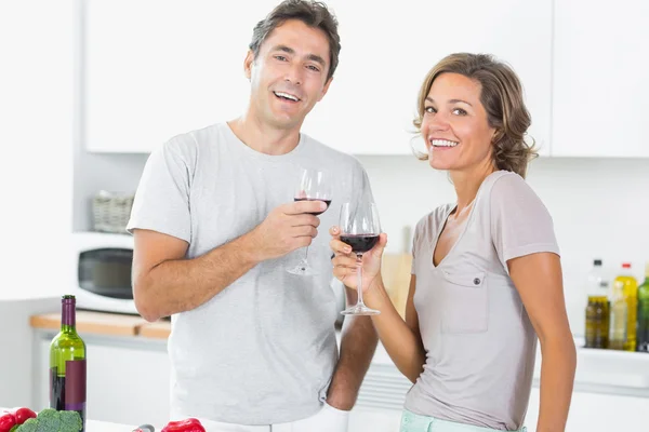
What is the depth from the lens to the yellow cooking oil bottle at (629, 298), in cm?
321.9
